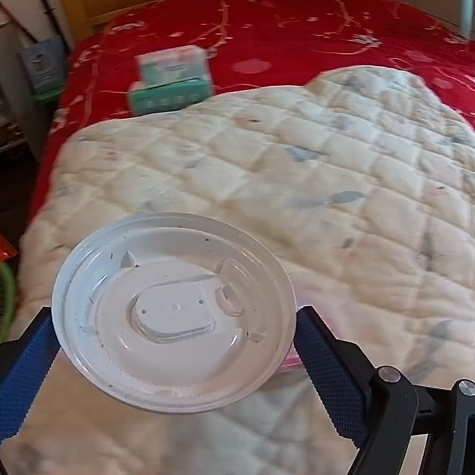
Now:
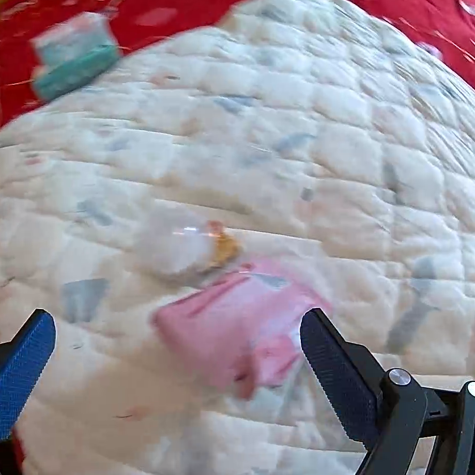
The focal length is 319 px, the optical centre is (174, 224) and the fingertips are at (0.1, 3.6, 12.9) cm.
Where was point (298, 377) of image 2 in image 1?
[299, 399]
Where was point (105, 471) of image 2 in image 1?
[82, 438]
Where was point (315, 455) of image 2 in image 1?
out of view
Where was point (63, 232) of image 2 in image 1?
[122, 220]
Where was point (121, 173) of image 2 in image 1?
[188, 187]
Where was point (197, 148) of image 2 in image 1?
[260, 183]
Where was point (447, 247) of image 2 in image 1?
[466, 316]
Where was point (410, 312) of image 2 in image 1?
[419, 365]
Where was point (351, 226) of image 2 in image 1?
[380, 279]
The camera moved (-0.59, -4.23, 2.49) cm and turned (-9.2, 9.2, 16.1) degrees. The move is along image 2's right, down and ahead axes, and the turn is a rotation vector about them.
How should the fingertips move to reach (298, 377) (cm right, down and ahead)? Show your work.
Same point in image 1: (299, 399)
Lens distortion: large, but it mostly cancels out here
Corrected for the turn = (299, 399) rotated by (9.2, -9.2, -16.1) degrees = (269, 301)
Shift in y = 301 - 377 = -76 px
Pixels from centre = 301 - 224 = 77 px
Depth = (focal length * move down - pixels from centre * move ahead) / shift = (319 * (-4.23) - 77 * 2.49) / (-76) = (-1349.37 - 191.73) / (-76) = -1541.1 / (-76) = 20.3 cm
Right of the camera ≈ 9.2 cm
Down from the camera ≈ 11.3 cm
Offset = (right, down, depth) - fingertips = (9.2, 11.3, 20.3) - (0.1, 3.6, 12.9) = (9.1, 7.7, 7.4) cm
If I closed now, would that point be between the fingertips? no
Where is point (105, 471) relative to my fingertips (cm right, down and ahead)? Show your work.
Same point in image 1: (82, 438)
Lens distortion: too large to triangulate
Depth by eye ≈ 18.6 cm
Right of the camera ≈ -5.3 cm
Down from the camera ≈ 19.0 cm
Offset = (right, down, depth) - fingertips = (-5.3, 19.0, 18.6) - (0.1, 3.6, 12.9) = (-5.4, 15.4, 5.7) cm
If I closed now, would that point be between the fingertips? no
